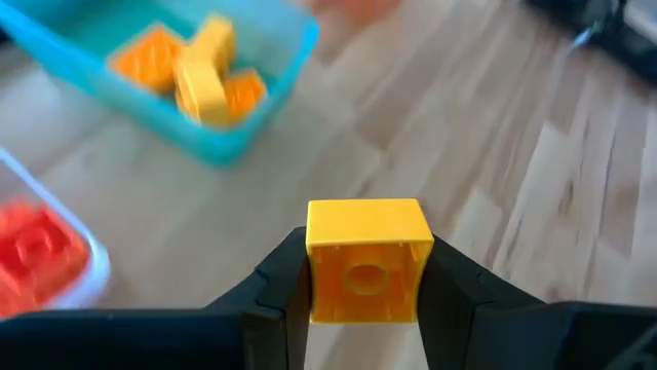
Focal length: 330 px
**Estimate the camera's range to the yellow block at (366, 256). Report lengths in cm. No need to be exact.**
9 cm

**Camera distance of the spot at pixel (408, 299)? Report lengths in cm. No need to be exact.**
9 cm

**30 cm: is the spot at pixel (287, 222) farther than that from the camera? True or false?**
false

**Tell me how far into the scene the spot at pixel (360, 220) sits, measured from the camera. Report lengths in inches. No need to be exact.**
4 in

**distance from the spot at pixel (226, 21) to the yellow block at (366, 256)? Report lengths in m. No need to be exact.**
0.25 m

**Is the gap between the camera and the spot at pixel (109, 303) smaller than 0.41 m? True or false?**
true

